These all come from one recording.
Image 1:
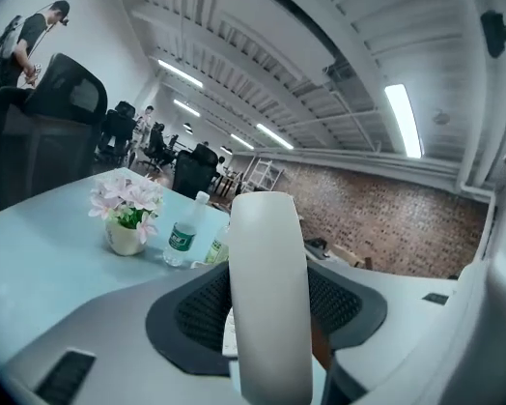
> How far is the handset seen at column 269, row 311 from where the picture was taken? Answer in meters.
Around 0.08 m.
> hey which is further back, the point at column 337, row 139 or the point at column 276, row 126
Farther: the point at column 276, row 126
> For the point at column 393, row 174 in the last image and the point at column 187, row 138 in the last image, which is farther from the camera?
The farther one is the point at column 187, row 138 in the last image.
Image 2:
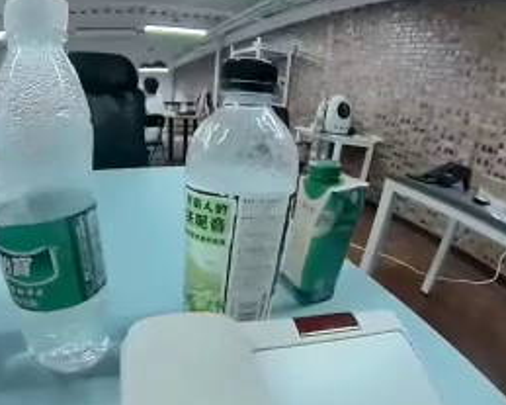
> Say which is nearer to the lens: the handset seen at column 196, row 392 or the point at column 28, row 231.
I'd say the handset seen at column 196, row 392.
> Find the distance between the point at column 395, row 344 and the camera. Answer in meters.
The point at column 395, row 344 sits about 0.14 m away.
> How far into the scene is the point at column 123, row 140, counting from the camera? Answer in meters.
The camera is 1.25 m from the point at column 123, row 140.
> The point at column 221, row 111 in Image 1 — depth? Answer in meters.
Roughly 4.66 m.
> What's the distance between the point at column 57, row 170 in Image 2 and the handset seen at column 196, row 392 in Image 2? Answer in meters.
The distance is about 0.12 m.
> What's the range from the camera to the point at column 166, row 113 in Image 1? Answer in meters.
Approximately 4.30 m.
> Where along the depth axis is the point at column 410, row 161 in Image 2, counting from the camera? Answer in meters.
Maybe 3.18 m.
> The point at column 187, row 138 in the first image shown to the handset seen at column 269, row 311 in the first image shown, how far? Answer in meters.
Approximately 5.89 m.
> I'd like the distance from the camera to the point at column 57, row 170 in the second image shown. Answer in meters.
I'd say 0.13 m.
